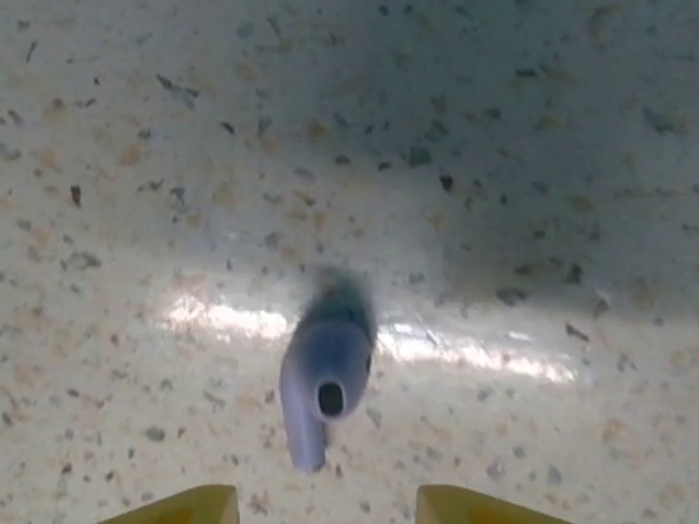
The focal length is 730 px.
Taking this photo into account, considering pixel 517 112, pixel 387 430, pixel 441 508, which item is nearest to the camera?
pixel 441 508

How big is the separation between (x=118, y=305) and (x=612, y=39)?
88mm

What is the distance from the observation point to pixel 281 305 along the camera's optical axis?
0.121 metres

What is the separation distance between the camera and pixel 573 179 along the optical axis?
4.16 inches

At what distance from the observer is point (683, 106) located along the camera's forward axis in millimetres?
100

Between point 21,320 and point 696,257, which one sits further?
point 21,320

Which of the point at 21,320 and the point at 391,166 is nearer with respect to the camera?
the point at 391,166

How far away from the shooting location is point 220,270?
12.0 cm

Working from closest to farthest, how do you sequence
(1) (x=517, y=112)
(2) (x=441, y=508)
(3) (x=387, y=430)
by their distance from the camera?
(2) (x=441, y=508) → (1) (x=517, y=112) → (3) (x=387, y=430)

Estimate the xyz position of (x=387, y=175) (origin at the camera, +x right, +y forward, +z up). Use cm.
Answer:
(0.6, 10.9, 1.3)

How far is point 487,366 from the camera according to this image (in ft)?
0.396

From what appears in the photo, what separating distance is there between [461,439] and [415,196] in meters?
0.045

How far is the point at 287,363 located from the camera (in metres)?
0.118

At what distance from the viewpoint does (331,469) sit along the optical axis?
134mm

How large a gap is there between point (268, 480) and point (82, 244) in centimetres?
5.6

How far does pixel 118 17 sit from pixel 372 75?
38mm

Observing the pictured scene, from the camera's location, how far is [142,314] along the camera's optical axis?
0.125 meters

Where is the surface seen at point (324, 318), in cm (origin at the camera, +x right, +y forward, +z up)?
(-0.4, 11.9, -0.9)

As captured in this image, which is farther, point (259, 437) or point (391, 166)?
point (259, 437)

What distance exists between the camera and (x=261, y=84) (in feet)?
0.346

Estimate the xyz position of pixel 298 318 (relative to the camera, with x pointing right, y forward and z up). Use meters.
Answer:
(-0.009, 0.122, -0.009)

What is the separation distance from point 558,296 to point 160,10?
73 mm

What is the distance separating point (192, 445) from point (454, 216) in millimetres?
67
